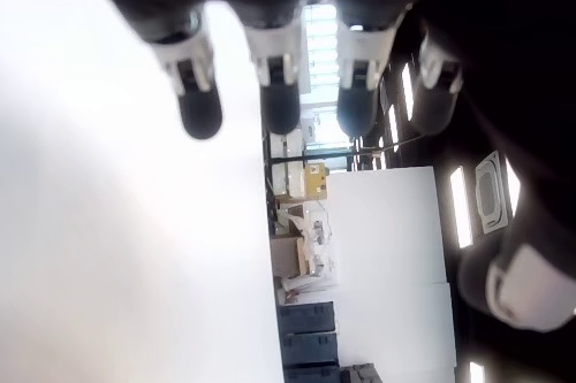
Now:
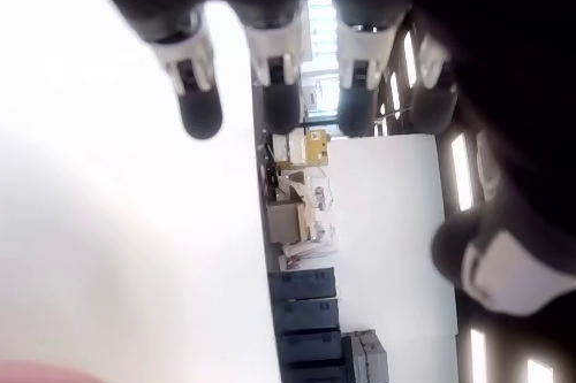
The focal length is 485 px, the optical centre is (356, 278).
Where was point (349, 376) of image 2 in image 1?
out of view
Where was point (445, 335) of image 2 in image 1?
[444, 368]
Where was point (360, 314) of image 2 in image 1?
[357, 349]
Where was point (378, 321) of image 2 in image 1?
[376, 355]
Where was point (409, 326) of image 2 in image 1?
[408, 359]
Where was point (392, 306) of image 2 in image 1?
[390, 340]
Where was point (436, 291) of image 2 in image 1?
[435, 325]
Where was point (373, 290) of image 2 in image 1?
[372, 324]
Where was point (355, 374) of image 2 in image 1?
out of view
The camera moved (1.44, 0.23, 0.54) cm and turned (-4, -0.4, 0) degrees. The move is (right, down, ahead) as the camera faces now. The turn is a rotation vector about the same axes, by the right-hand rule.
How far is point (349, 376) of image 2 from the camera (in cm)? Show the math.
Same point in image 1: out of view, so can't triangulate
Depth ≈ 407.8 cm
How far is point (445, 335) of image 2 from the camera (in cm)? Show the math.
Same point in image 1: (444, 368)
Lens distortion: small
With the camera's turn undone = (444, 368) rotated by (4, 0.4, 0) degrees = (447, 333)
Disparity in x = 447 − 445 = 2 px, too small to triangulate
Depth ≈ 478.2 cm
